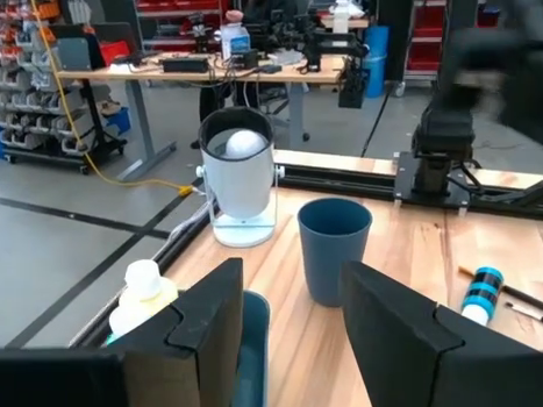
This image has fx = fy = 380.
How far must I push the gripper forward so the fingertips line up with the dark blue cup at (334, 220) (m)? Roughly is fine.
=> Approx. 0.35 m.
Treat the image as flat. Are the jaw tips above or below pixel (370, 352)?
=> Above.
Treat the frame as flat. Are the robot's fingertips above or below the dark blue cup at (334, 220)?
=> Below.
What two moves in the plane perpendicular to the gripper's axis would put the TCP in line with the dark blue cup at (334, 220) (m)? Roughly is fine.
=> Right by 0.08 m, down by 0.12 m.
